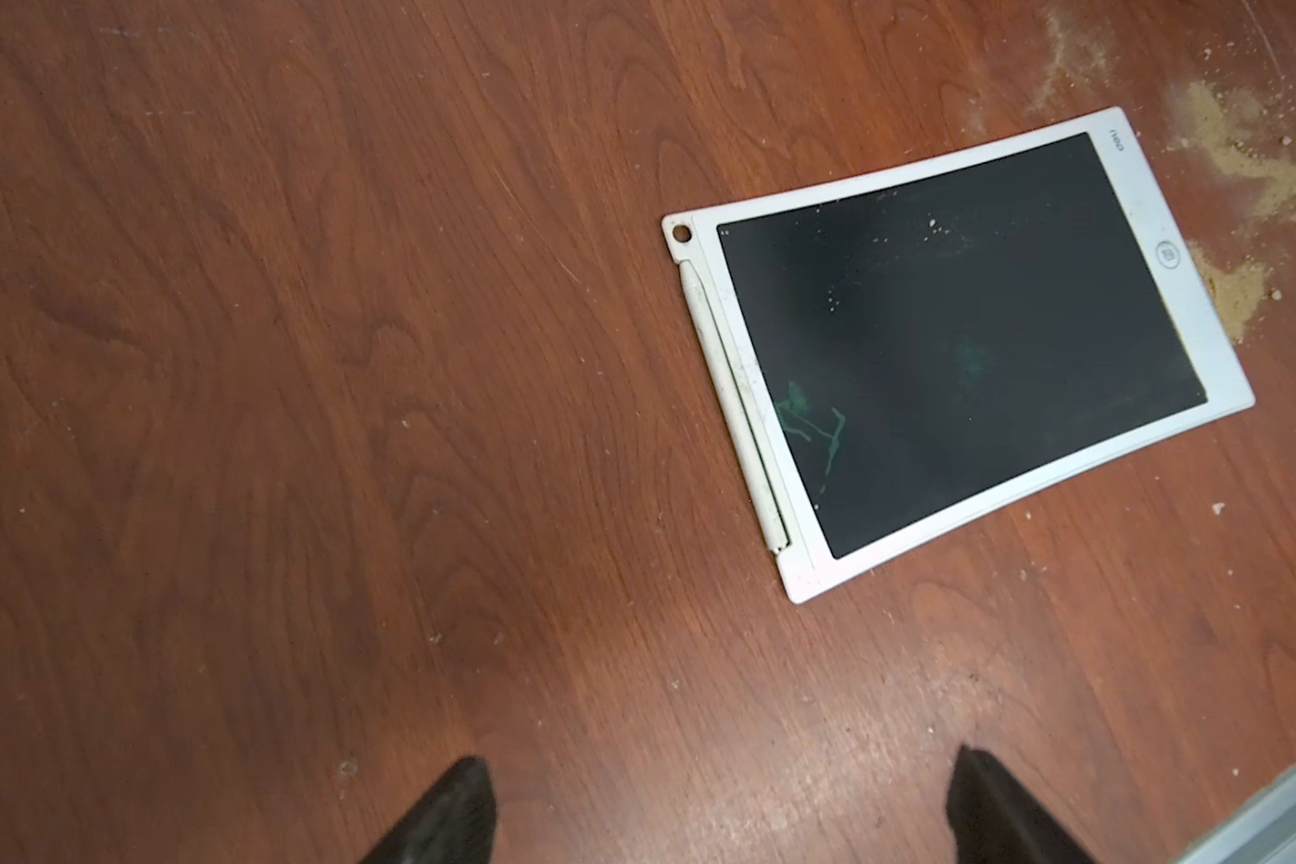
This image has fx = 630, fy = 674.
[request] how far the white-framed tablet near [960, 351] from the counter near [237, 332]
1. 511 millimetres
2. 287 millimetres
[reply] 2
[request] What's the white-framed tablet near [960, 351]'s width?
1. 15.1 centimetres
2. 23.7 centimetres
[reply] 1
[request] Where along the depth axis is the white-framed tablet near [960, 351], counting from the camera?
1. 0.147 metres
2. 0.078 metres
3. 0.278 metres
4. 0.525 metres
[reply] 3
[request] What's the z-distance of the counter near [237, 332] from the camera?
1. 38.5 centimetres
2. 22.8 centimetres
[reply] 2
